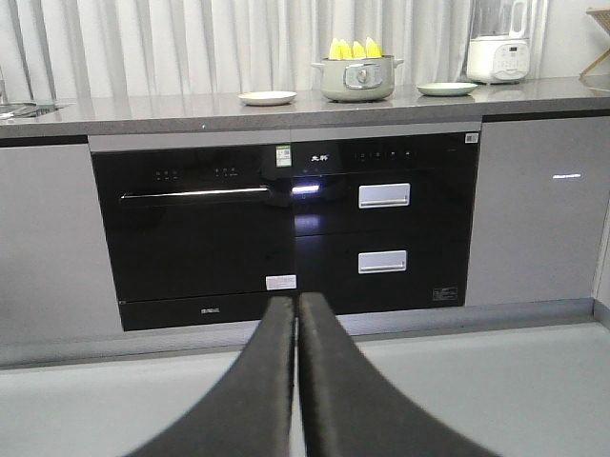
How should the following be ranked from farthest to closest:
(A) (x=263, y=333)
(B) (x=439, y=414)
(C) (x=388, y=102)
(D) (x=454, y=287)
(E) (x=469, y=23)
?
1. (E) (x=469, y=23)
2. (D) (x=454, y=287)
3. (C) (x=388, y=102)
4. (B) (x=439, y=414)
5. (A) (x=263, y=333)

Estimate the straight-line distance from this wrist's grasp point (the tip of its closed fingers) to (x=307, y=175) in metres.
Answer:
1.368

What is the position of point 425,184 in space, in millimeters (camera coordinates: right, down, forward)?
(424, -82, 1525)

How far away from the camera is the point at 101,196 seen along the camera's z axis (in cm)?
144.0

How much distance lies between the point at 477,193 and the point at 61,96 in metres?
1.652

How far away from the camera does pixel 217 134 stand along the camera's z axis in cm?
141.1

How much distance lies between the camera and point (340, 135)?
1.443m

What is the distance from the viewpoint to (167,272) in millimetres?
1546

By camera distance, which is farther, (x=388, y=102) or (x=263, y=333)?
(x=388, y=102)

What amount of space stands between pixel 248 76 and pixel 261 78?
0.056 metres

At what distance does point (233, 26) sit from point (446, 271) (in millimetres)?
1260

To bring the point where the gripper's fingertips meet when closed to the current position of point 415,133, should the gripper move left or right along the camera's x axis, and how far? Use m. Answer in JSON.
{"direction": "right", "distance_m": 0.374}

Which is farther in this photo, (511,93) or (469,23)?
(469,23)

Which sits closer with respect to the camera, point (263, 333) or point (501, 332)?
point (263, 333)

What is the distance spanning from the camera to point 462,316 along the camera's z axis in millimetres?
1725

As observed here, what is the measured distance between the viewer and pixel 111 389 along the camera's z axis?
1501 millimetres

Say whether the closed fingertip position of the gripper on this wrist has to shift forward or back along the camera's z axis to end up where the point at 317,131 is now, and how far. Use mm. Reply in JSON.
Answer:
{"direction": "forward", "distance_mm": 1313}

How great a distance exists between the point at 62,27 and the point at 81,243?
0.940m

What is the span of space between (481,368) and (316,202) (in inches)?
29.79

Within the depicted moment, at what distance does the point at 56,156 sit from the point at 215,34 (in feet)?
2.767

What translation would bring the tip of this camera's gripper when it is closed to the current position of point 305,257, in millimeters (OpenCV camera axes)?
(39, 131, 1461)

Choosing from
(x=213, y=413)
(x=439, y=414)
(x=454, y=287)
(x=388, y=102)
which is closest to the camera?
(x=213, y=413)

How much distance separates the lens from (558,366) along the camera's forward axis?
1531 millimetres

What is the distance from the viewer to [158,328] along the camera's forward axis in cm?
161.8

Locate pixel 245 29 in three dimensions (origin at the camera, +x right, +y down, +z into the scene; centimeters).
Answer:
(-19.6, -73.0, 192.4)

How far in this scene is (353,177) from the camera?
4.910ft

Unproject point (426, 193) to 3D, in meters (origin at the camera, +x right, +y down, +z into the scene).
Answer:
(0.431, -0.052, 1.537)
